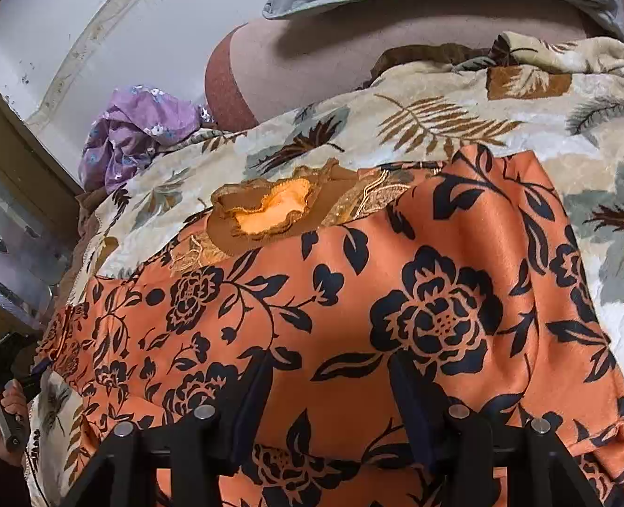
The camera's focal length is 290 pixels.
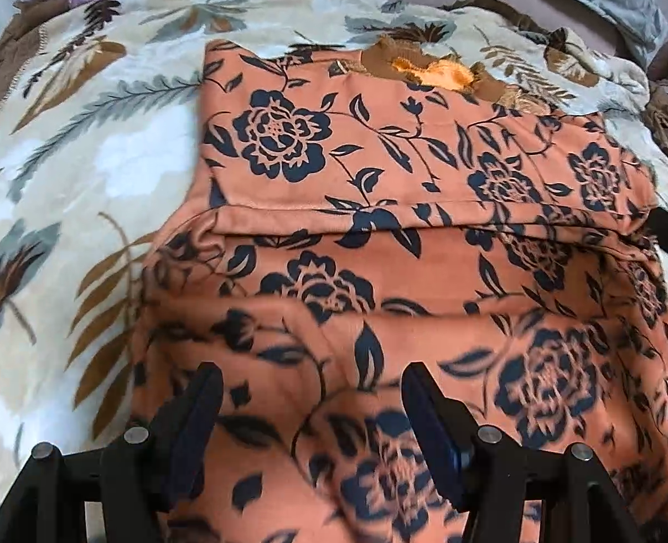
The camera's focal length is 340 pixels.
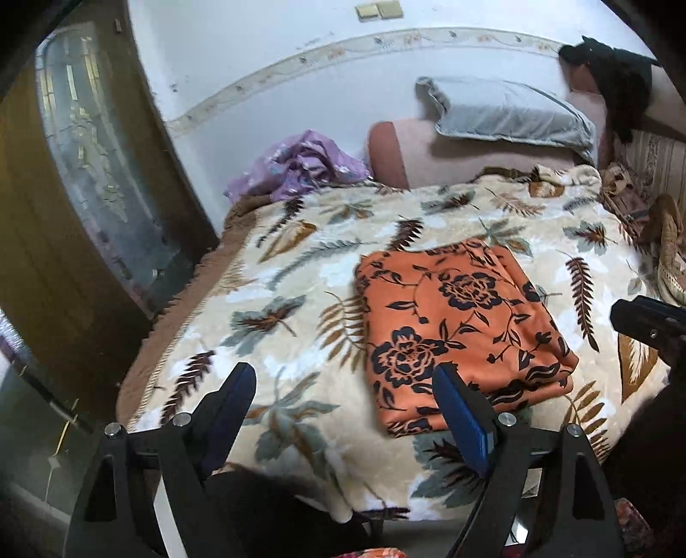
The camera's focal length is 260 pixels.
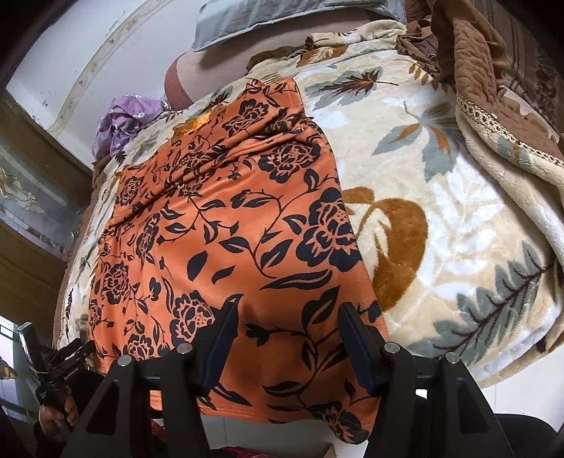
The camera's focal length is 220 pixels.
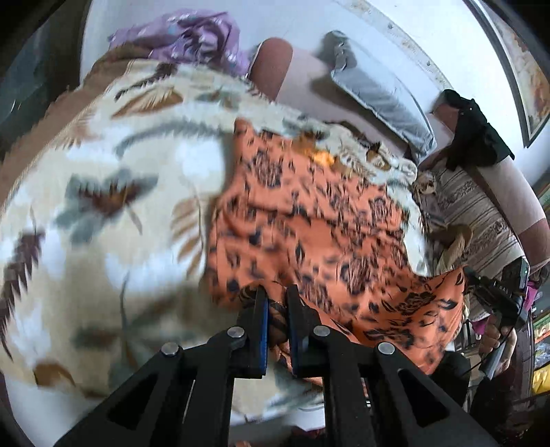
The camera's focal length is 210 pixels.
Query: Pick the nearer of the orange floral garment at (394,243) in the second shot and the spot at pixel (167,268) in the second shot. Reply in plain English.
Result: It's the spot at pixel (167,268) in the second shot.
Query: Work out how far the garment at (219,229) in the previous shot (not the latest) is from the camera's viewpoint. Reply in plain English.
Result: The camera is 20.7 cm from the garment at (219,229) in the previous shot (not the latest).
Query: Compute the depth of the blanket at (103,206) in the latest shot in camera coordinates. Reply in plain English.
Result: 19.9 cm.
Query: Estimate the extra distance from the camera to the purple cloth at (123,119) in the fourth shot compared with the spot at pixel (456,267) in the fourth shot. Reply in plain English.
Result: Just about 39.3 cm.
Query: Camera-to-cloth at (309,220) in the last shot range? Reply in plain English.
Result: Around 35.9 cm.
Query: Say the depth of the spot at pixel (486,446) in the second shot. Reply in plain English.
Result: Its depth is about 7.0 cm.
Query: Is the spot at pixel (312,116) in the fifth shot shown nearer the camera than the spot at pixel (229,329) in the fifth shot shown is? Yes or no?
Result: No.
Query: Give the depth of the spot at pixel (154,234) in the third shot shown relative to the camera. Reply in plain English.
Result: Its depth is about 86.2 cm.
